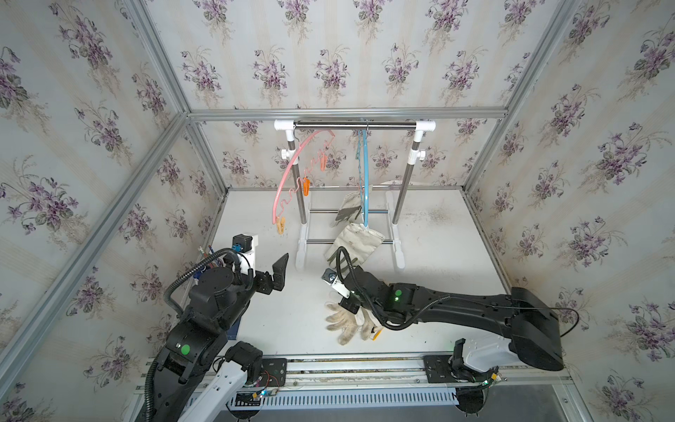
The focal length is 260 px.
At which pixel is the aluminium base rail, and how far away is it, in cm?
(379, 370), 76.5 cm
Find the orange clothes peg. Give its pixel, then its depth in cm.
(306, 186), 87.2 cm
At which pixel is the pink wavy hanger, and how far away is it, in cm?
(275, 199), 72.5 cm
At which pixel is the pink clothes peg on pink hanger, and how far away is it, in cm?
(323, 159), 92.6 cm
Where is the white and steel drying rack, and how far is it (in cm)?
(289, 127), 70.2 cm
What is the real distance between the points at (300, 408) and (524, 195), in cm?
99.9
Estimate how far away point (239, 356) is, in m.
0.651
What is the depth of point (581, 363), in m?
0.739
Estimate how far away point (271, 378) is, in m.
0.732
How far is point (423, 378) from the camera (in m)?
0.745
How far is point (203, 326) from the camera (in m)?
0.473
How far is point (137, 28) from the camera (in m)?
0.732
